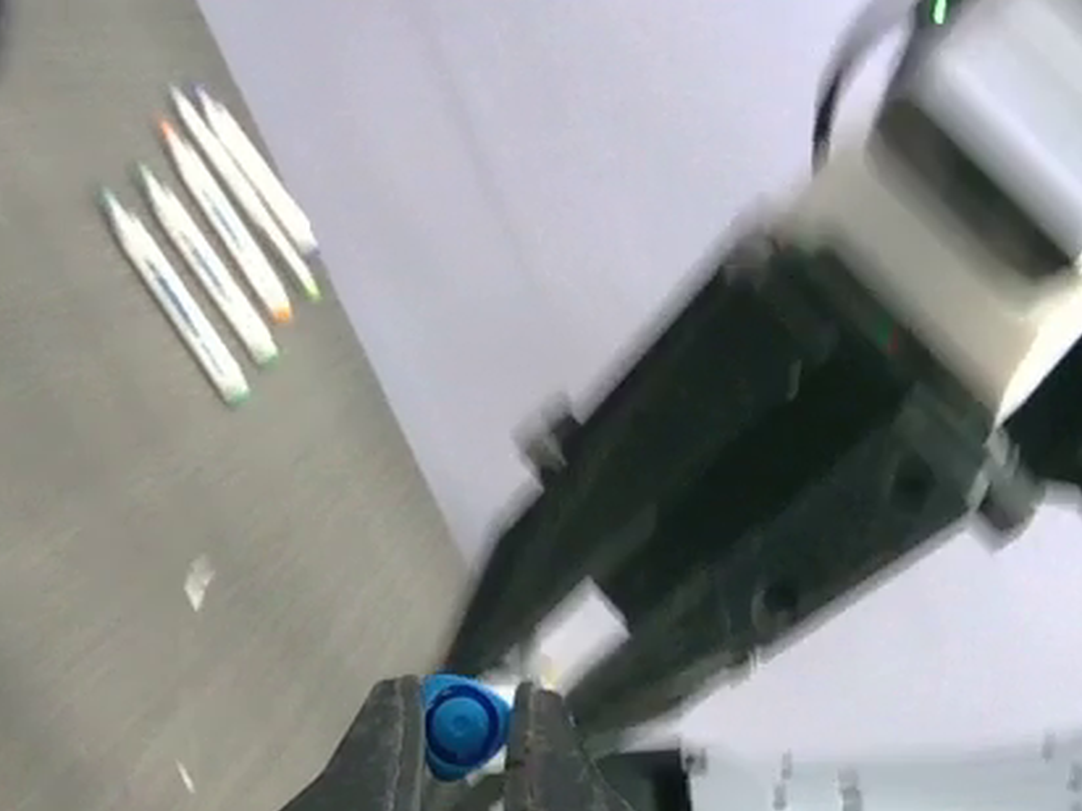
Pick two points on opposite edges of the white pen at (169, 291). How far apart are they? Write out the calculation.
True size ~ 11.4 cm
Endpoints: (101, 190), (244, 400)
Size in the image = sqrt((244 - 101)**2 + (400 - 190)**2) = 254 px
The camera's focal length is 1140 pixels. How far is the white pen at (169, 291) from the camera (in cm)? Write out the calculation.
Depth = focal length * true size / size in the image = 1140 * 11.4 / 254 = 51.2 cm
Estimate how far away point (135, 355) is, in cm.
49.4
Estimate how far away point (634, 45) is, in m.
0.650
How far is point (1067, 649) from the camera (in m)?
0.748
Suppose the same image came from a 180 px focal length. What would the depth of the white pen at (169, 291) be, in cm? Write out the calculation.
Depth = focal length * true size / size in the image = 180 * 11.4 / 254 = 8.1 cm
